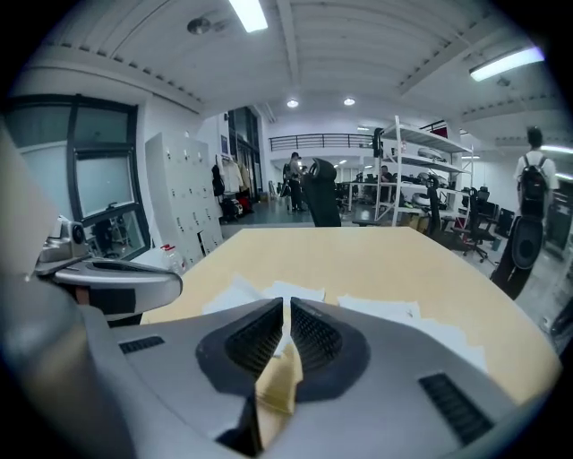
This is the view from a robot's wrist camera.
Say the depth of the surface at column 175, row 218. [metres] Number only.
Answer:
1.32
The surface at column 344, row 136 is further than the surface at column 188, row 150 by how much in metres? Number only.
Answer:
2.80
what is distance of the surface at column 266, row 194 to the camera
[metres] Number only.
Answer:
5.06
Depth to the surface at column 187, row 164, please. [metres] Number only.
Answer:
1.42
Tell me if the surface at column 328, row 149 is farther away than the surface at column 218, row 162. Reply YES or NO.
Answer:
YES
